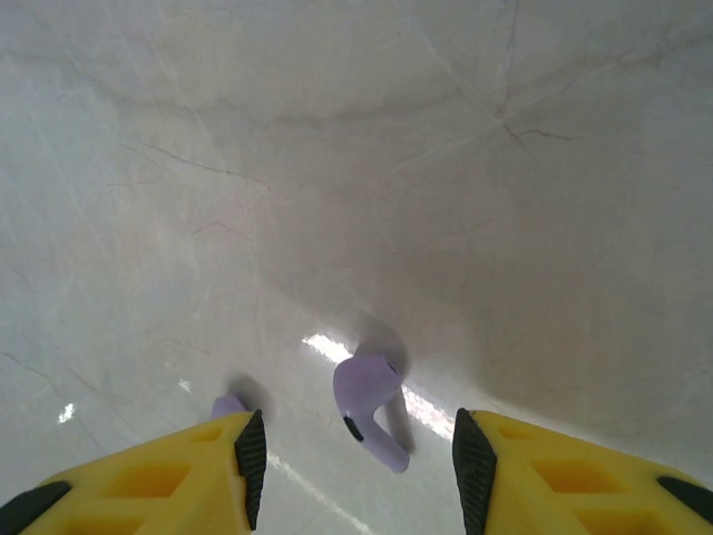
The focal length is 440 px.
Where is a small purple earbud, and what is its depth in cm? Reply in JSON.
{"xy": [368, 381], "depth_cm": 10.2}
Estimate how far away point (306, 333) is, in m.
0.12
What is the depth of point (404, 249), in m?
0.10
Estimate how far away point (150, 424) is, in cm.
15.4
